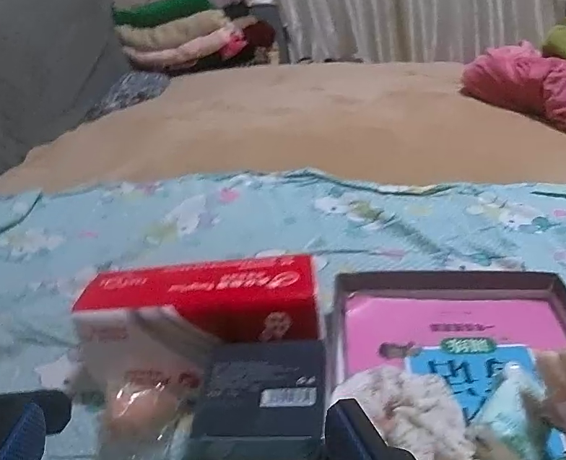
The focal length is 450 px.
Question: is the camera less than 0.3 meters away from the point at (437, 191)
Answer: nope

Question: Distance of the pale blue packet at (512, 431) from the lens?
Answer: approx. 0.214 meters

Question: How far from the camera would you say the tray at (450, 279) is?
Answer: approx. 0.386 meters

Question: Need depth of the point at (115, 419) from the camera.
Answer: approx. 0.250 meters

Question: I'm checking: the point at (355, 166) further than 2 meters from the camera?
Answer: nope

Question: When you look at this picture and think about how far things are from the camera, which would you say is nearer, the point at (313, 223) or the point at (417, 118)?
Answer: the point at (313, 223)

